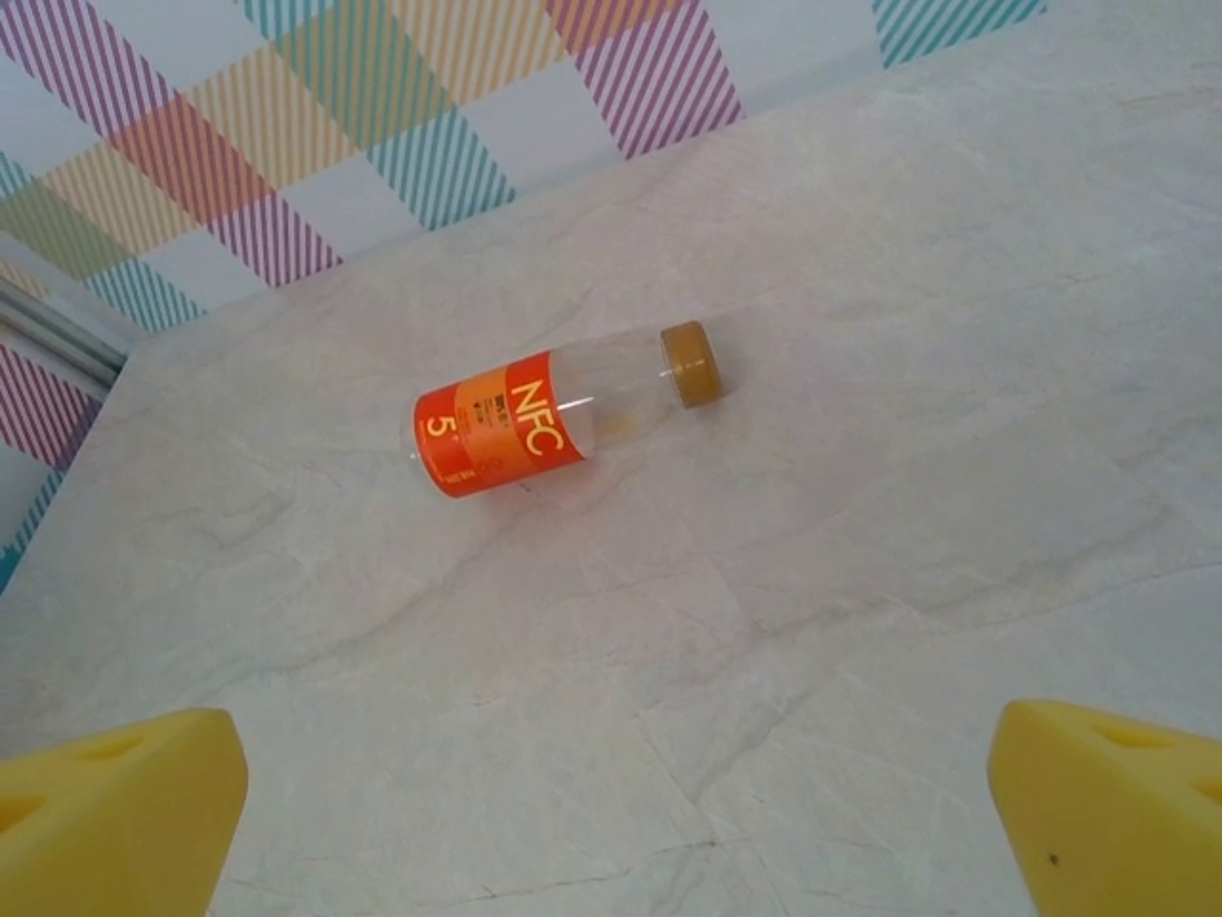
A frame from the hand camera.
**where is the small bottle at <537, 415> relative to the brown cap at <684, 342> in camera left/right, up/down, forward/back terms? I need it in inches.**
left: 2.7in; down: 1.3in; forward: 0.1in

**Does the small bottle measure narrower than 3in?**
yes

